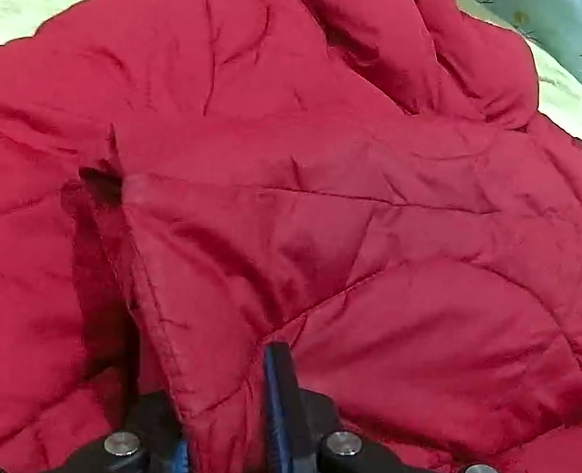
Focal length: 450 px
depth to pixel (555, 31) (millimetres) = 450
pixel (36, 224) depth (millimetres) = 109
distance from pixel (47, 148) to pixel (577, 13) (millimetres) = 580
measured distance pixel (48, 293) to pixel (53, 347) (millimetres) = 14
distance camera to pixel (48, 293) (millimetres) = 102
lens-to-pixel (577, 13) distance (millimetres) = 425
